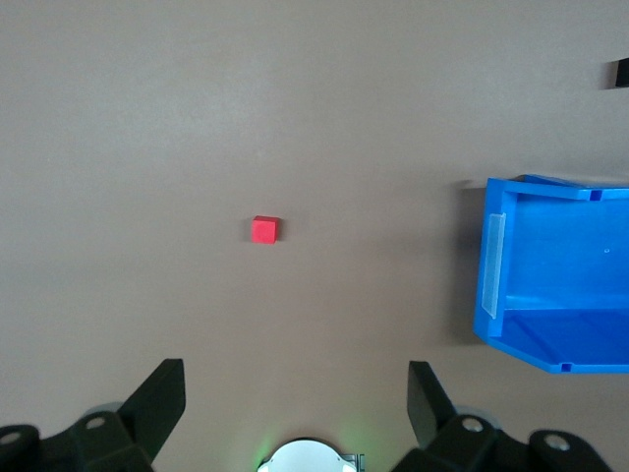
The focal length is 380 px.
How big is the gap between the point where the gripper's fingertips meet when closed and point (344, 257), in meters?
0.451

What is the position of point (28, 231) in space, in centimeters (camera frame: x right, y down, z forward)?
(-46.8, -1.4, 61.0)

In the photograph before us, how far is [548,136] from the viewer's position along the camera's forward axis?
0.552m

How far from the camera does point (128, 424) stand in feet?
0.374

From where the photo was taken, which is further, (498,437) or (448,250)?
(448,250)

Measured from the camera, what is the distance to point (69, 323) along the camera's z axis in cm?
65.3

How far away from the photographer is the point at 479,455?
9.3 cm

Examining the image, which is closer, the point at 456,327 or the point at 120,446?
the point at 120,446

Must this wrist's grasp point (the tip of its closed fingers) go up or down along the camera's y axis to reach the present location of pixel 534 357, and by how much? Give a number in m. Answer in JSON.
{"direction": "down", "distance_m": 0.101}

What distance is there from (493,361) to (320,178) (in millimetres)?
427

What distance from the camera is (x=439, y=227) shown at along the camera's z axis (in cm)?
59.2

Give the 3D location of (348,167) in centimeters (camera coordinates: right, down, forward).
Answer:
(4.6, -10.9, 57.4)

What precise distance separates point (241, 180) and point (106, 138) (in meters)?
0.212

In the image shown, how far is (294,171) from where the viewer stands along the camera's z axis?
578 millimetres

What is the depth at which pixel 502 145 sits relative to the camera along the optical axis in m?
0.560

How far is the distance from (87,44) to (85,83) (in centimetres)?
5.3

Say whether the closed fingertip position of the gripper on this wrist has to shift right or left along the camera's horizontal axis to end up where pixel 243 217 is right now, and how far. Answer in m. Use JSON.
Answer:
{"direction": "left", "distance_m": 0.106}

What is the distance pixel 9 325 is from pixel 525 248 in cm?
88.0

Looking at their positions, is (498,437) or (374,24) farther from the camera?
(374,24)

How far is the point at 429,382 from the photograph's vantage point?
0.131 meters

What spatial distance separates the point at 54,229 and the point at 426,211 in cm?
59.2

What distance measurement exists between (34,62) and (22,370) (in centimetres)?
52.0

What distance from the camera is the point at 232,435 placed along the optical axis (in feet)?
2.304

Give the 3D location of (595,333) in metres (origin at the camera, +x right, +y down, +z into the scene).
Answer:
(0.414, 0.140, 0.563)

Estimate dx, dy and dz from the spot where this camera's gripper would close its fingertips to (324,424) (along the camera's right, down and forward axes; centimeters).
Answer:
(2.4, 27.3, 52.7)

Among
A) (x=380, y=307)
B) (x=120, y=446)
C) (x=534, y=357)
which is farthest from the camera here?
(x=380, y=307)

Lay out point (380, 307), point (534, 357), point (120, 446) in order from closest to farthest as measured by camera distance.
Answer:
point (120, 446), point (534, 357), point (380, 307)
